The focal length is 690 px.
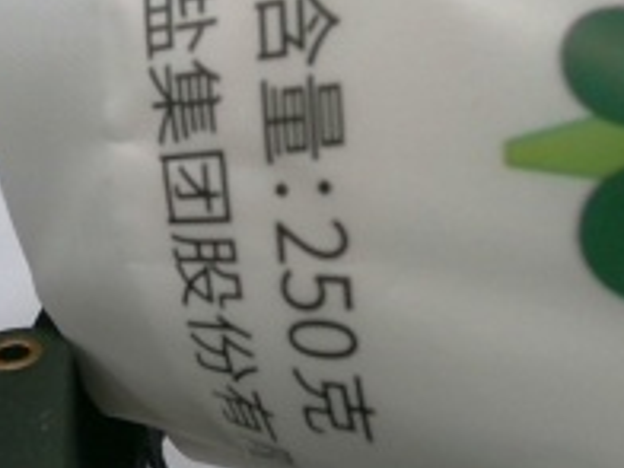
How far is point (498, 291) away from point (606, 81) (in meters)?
0.018

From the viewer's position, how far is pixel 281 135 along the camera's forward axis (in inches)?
2.37

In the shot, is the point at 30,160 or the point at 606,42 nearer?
the point at 606,42

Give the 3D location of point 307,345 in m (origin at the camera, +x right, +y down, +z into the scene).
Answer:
(-0.001, 0.010, 0.065)

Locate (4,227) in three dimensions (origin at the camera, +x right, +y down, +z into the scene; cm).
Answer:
(-16.1, -0.3, 34.6)

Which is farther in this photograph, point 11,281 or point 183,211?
point 11,281

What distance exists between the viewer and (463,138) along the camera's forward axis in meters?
0.056

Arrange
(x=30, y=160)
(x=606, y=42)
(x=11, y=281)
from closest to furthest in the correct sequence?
(x=606, y=42) → (x=30, y=160) → (x=11, y=281)

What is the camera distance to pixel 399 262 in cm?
6.0

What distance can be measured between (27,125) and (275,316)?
3.4cm

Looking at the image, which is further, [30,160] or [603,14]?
[30,160]

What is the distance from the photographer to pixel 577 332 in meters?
0.057

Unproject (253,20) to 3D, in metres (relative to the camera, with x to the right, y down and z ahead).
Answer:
(-0.005, -0.019, 0.059)

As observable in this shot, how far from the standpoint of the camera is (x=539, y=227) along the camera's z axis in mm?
56

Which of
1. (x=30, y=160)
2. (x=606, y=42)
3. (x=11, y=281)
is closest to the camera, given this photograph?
(x=606, y=42)

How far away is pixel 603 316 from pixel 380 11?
2.9cm

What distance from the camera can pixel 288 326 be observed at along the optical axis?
2.56 inches

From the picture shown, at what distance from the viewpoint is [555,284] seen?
57 millimetres

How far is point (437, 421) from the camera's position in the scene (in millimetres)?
63

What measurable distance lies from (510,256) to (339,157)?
0.052 feet

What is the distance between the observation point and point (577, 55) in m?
0.052
